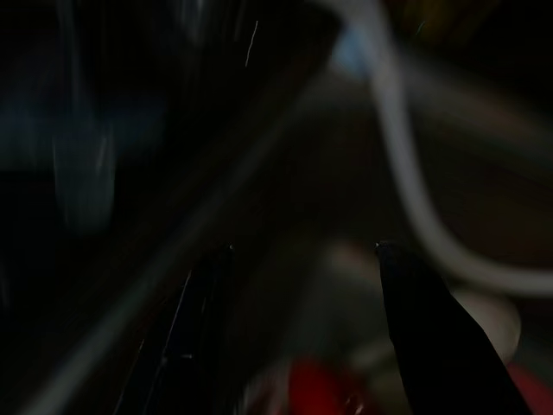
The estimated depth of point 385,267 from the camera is 94 mm.
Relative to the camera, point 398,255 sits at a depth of 97 mm.
